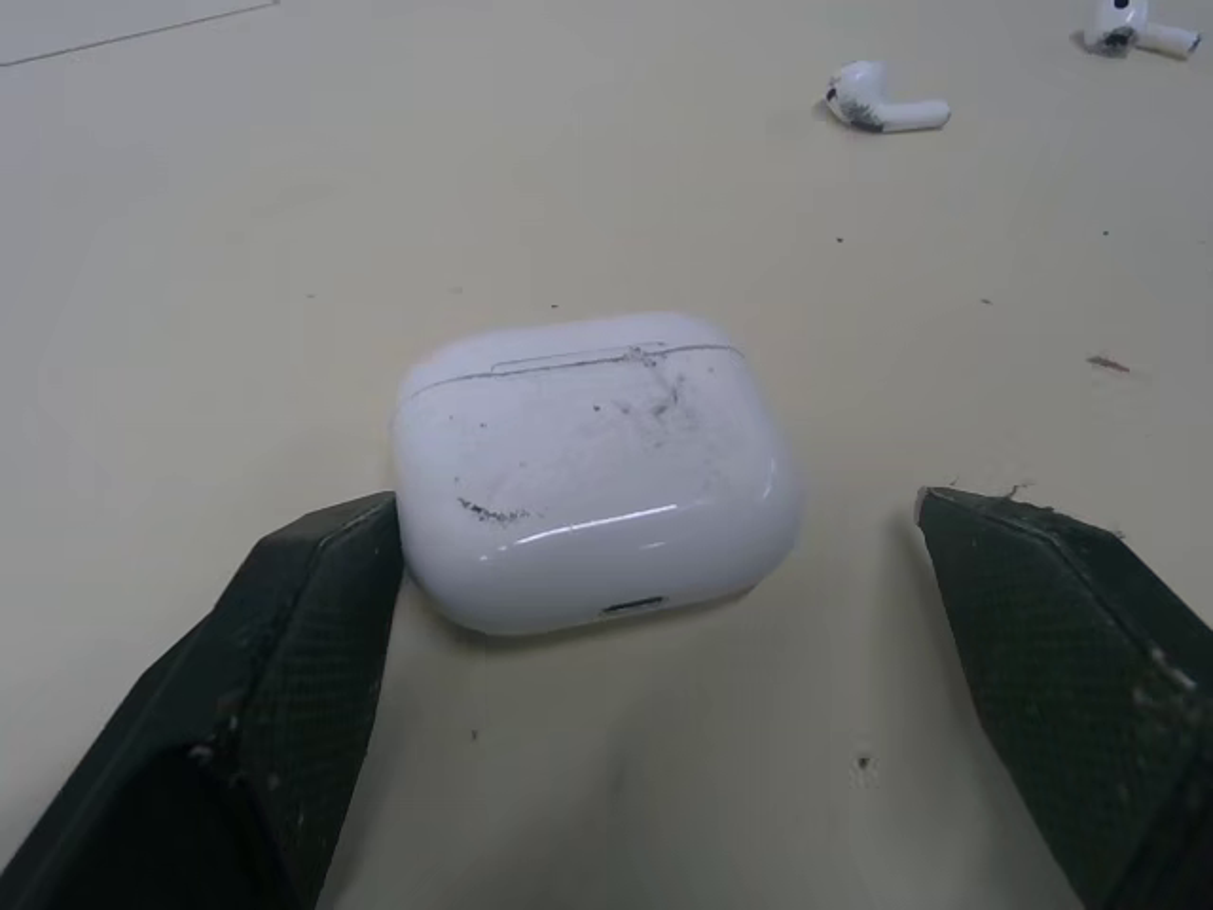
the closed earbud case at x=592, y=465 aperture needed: 5 cm
